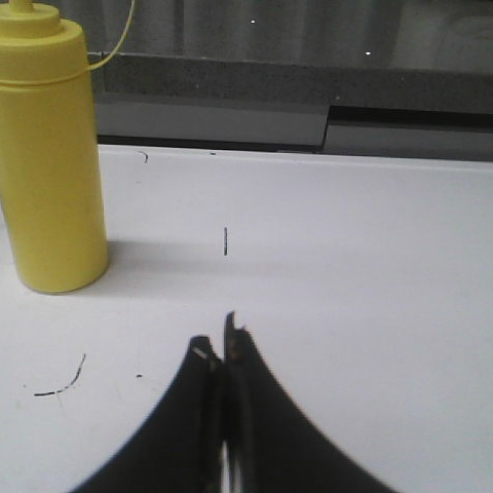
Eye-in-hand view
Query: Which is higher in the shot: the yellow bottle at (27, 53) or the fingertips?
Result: the yellow bottle at (27, 53)
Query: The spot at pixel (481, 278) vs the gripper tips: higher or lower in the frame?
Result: higher
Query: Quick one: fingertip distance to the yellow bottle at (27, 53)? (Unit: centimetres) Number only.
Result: 20.3
